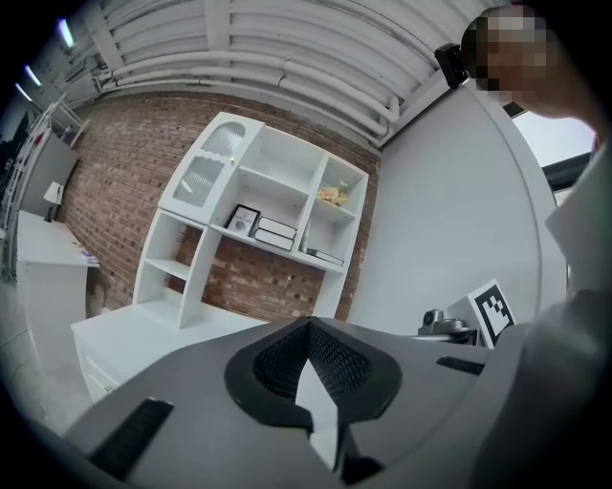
Q1. Quick one: the point at x=351, y=182 nearer the lens than the point at x=212, y=128? (Y/N)
A1. N

Q2. Give me the direct distance from the point at x=351, y=182 to the point at x=319, y=145.
A2. 21.0 in

Q3. Find the distance between the point at x=252, y=315 and the camera.
A3. 33.8 in

Q4. The point at x=275, y=318 nearer to the lens than the point at x=324, y=137? (Y/N)
A4. Y

